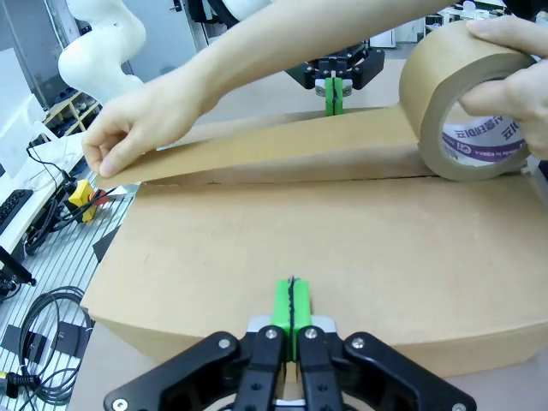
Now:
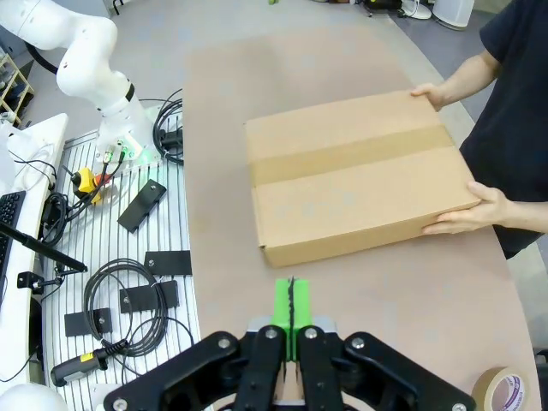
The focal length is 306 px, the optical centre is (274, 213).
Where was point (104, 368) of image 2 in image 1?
[12, 396]
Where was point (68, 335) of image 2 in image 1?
[1, 344]
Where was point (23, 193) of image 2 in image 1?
[30, 192]
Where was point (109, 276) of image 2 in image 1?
[61, 303]
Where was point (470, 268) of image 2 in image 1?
out of view
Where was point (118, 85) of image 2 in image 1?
[127, 86]
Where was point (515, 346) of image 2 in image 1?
out of view
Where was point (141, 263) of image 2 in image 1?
hidden
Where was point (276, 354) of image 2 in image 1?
on the gripper
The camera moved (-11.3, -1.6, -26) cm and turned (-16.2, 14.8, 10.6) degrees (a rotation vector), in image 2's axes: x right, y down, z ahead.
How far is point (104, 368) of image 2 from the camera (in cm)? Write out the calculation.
Match in image 1: (12, 396)
Lens distortion: too large to triangulate
Depth by eye ≈ 55.3 cm
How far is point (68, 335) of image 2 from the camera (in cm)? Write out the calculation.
Match in image 1: (1, 344)
Lens distortion: too large to triangulate
Depth by eye ≈ 60.0 cm
